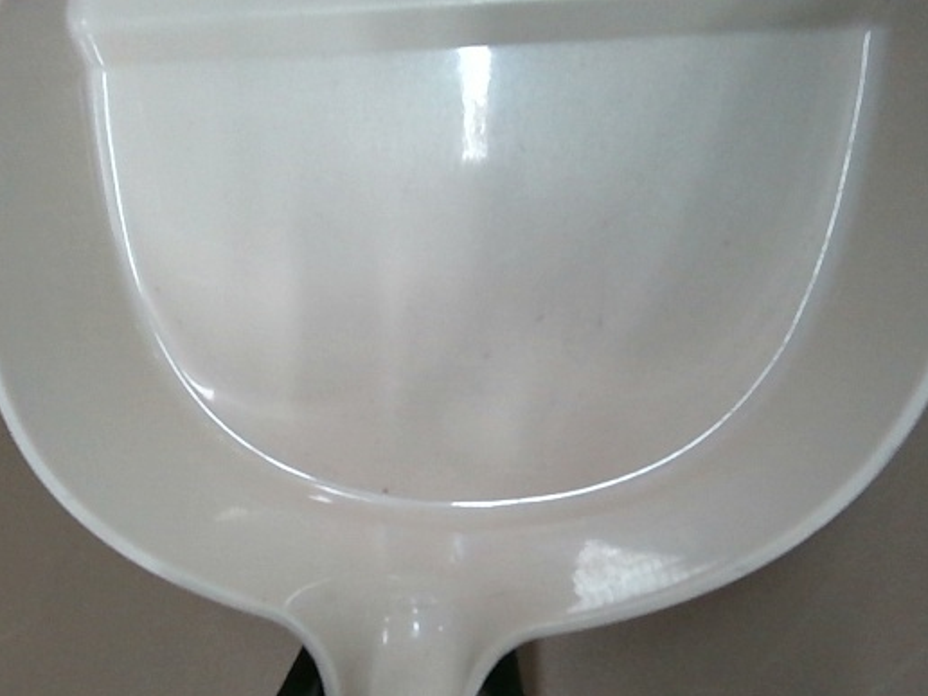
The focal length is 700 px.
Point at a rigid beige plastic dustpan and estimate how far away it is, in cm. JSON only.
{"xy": [448, 331], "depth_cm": 19.0}
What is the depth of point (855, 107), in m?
0.17
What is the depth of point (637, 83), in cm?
17.9
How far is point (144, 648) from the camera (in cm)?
21.6
